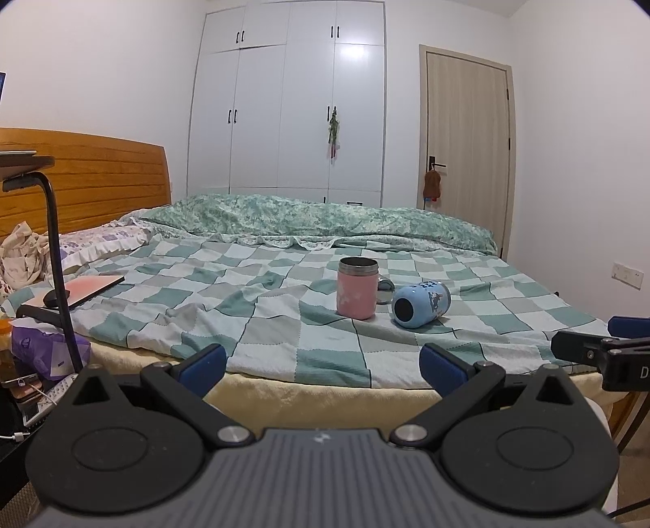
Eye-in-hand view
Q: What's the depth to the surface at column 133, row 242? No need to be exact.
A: 109 cm
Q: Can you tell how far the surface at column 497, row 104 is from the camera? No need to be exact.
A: 212 cm
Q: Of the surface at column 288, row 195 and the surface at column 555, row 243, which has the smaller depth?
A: The surface at column 555, row 243
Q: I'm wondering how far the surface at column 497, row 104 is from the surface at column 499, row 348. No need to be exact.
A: 262 cm
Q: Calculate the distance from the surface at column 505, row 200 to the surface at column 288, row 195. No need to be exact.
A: 189 cm
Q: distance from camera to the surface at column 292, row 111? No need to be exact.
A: 230 cm
